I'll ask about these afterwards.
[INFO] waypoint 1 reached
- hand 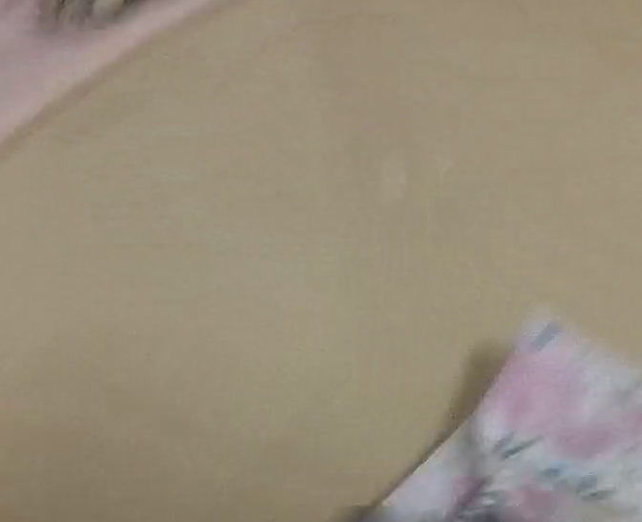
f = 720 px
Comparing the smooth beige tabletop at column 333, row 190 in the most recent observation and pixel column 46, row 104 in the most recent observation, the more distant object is pixel column 46, row 104 in the most recent observation.
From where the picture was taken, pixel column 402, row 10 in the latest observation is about 40.7cm away.
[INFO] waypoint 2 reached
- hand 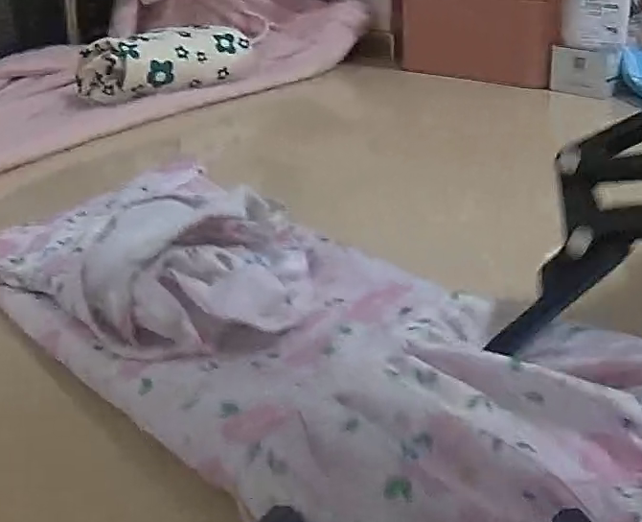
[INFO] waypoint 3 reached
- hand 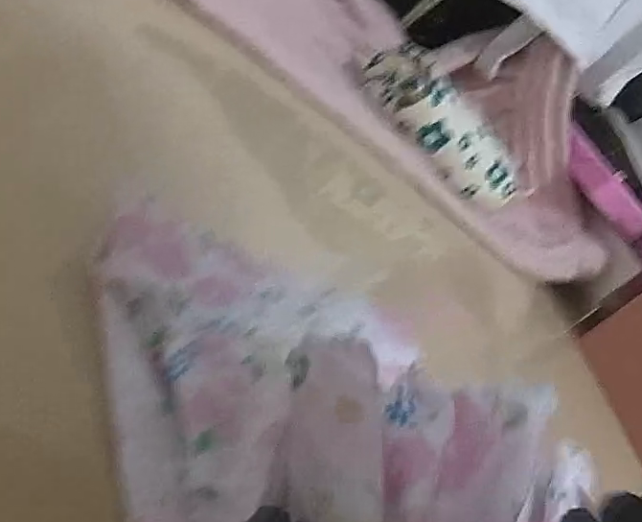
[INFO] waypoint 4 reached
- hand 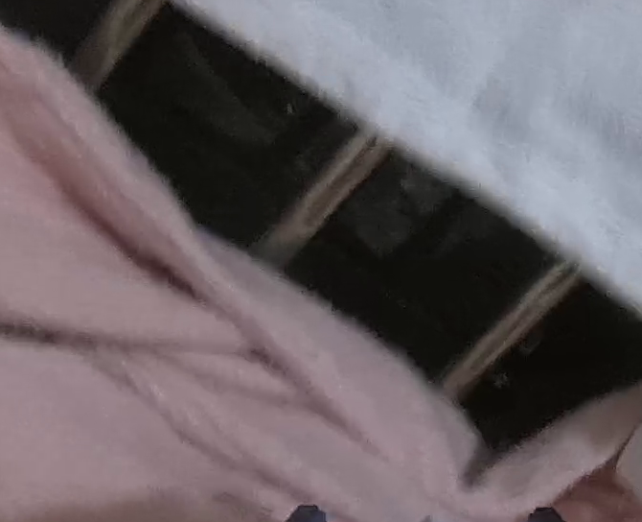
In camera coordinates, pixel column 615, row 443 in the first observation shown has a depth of 17.7cm.
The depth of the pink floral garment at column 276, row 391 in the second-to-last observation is 18.9cm.
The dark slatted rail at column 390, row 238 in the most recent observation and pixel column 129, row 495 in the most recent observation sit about 21.3cm from each other.
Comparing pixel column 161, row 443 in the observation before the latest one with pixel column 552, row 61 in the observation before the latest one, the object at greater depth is pixel column 552, row 61 in the observation before the latest one.
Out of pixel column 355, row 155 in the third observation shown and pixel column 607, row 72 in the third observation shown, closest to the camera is pixel column 355, row 155 in the third observation shown.
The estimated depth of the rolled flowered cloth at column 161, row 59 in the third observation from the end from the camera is 65.3cm.
